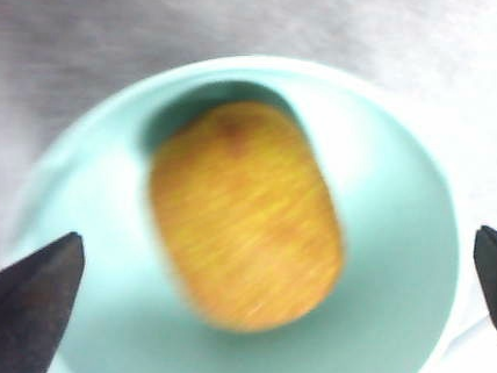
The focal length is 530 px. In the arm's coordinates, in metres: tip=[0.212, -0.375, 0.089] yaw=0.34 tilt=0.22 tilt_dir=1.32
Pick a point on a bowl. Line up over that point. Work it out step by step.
Bowl: at (135, 339)
Where the gripper would land: (273, 204)
Offset right in the image ≈ -0.044 m
Offset up in the image ≈ -0.052 m
Image right, in the arm's axes = (cos(yaw), sin(yaw)) = (cos(0.34), sin(0.34)) = (0.943, 0.333)
Image up, in the arm's axes = (-sin(yaw), cos(yaw)) = (-0.333, 0.943)
Move = offset right * image right + offset up * image up = -0.044 * (0.943, 0.333) + (-0.052) * (-0.333, 0.943) = (-0.024, -0.064) m
Target = tip + move = (0.212, -0.375) + (-0.024, -0.064) = (0.188, -0.439) m
Distance to move = sqrt((-0.024)^2 + (-0.064)^2) = 0.068 m
Lined up before the move (within 0.02 m)? 0.068 >= 0.02, so no
